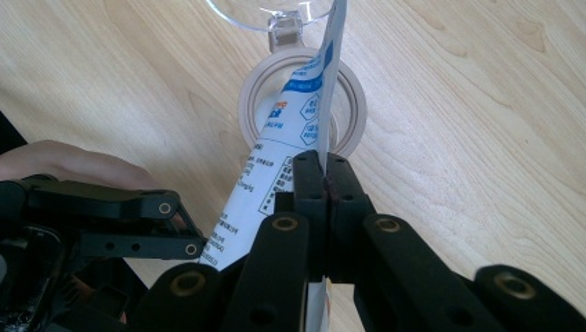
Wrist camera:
1. From the camera's point of view, which is nearer: the point at (343, 121) or the point at (474, 151)? Tell me briefly.
The point at (343, 121), I think.
2. Could you work out the distance between the point at (415, 152) and the point at (185, 54)? Tell me briefly.
23.0 cm or so.
3. Depth of the point at (185, 54) from the viewer? Tell me briefly.
Around 27.4 cm.
4. What's the depth to the point at (478, 109)? Tell me briefly.
28.2 cm from the camera.
5. What is the depth value of the point at (68, 134)? Answer in a sentence.
The point at (68, 134) sits about 26.9 cm away.
6. What depth would a depth sensor at the camera report for the point at (466, 76)? Answer in a sentence.
It's roughly 28.2 cm from the lens.
7. Is the separation between the point at (415, 152) and the camera under 20 cm? Return a boolean.
false
